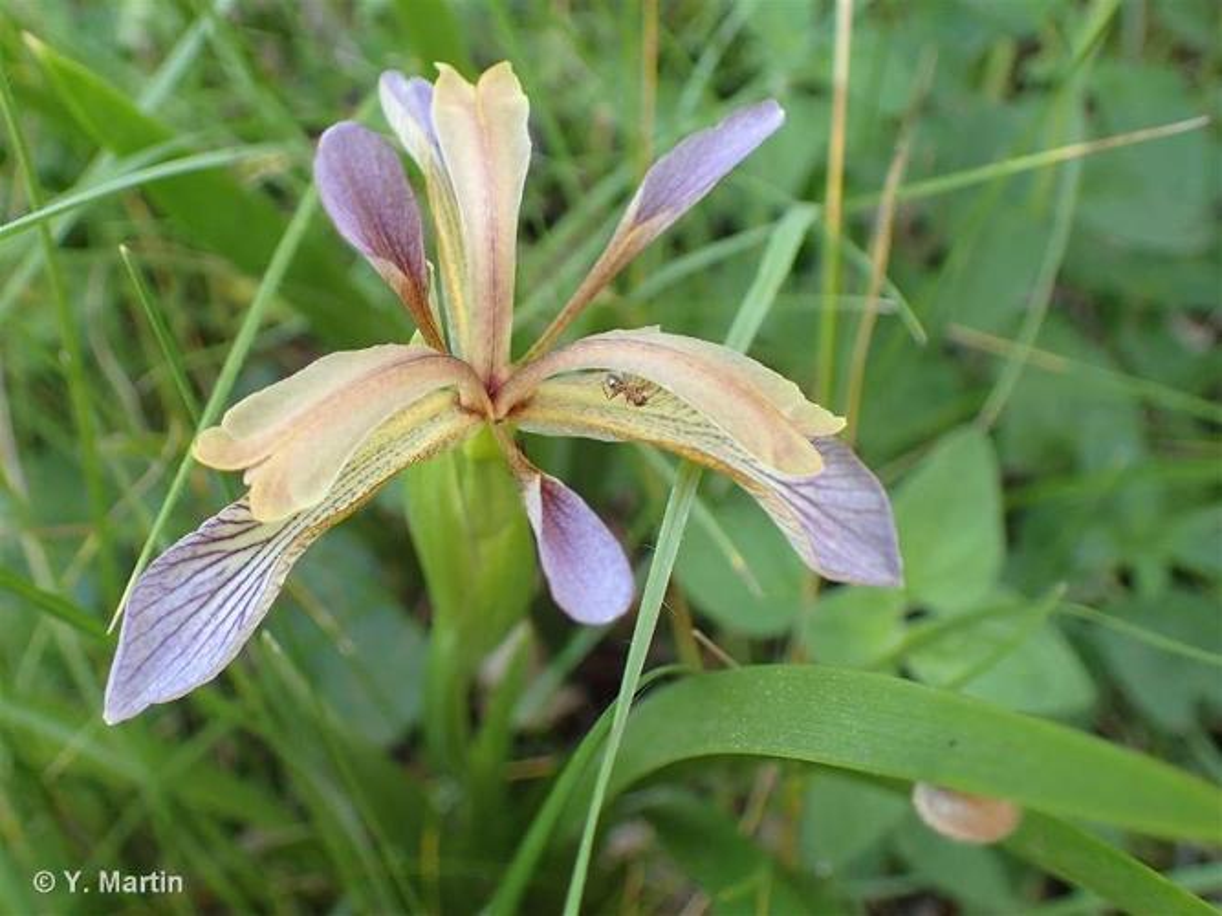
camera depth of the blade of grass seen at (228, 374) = 195 mm
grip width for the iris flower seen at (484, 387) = 59 mm
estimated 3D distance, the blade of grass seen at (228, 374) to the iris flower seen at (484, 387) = 30 mm
